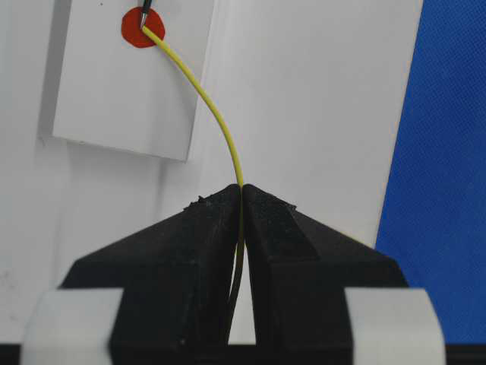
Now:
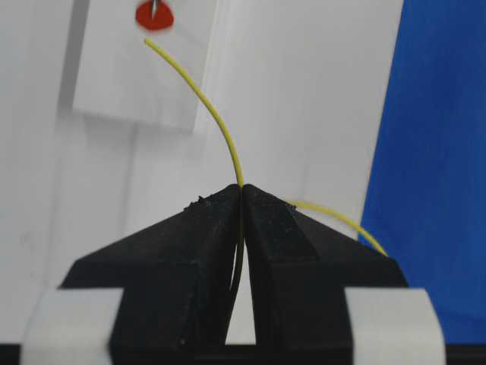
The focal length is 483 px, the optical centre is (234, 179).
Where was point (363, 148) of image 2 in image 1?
[379, 172]
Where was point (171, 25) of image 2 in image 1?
[160, 42]
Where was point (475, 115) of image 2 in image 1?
out of view
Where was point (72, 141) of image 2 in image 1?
[55, 173]
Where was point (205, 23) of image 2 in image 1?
[199, 40]
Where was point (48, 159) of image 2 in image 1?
[30, 193]
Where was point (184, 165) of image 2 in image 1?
[181, 196]
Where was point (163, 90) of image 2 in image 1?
[154, 116]
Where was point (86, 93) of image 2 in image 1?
[68, 121]
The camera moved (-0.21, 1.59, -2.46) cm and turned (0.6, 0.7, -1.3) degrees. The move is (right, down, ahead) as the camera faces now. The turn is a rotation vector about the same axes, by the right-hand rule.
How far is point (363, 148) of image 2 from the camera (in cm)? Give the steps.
Same point in image 1: (379, 172)
Lens distortion: small
With the camera's turn undone = (379, 172) rotated by (-0.6, -0.7, 1.3) degrees = (373, 180)
Disparity in y = 180 − 148 = 32 px
Pixels from centre = 180 − 179 = 1 px
Depth = (focal length × move down − pixels from centre × move ahead) ÷ disparity = (483 × 1.59 − 1 × (-2.46)) ÷ 32 = (767.97 − (-2.46)) ÷ 32 = 770.43 ÷ 32 = 24.1 cm
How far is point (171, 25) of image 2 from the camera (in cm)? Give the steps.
Same point in image 1: (160, 42)
Lens distortion: small
With the camera's turn undone = (160, 42) rotated by (-0.6, -0.7, 1.3) degrees = (157, 45)
Disparity in y = 45 − 25 = 20 px
Pixels from centre = 45 − 179 = -134 px
Depth = (focal length × move down − pixels from centre × move ahead) ÷ disparity = (483 × 1.59 − (-134) × (-2.46)) ÷ 20 = (767.97 − 329.64) ÷ 20 = 438.33 ÷ 20 = 21.9 cm
